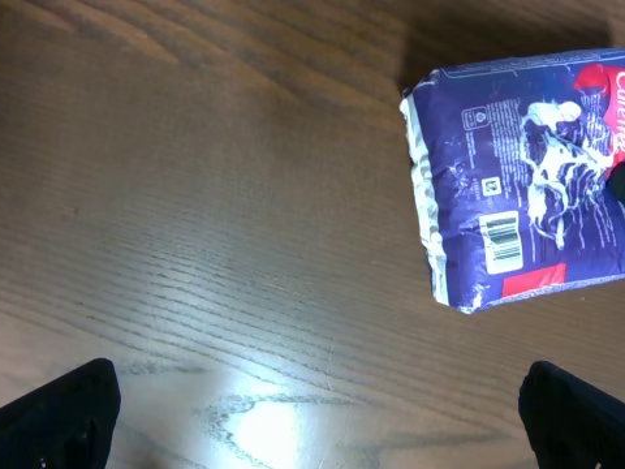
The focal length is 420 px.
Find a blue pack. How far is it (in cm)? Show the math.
Location: (526, 124)
Edges: (525, 57), (558, 290)
Size in pixels = √((558 − 525)² + (290 − 57)²) = 235 px
Real size ≈ 12.3 cm
Distance from the camera = focal length × real size ÷ size in pixels = 420 × 12.3 ÷ 235 = 22.0 cm
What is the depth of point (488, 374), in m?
0.296
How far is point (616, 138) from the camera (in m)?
0.216
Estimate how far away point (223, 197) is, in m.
0.262
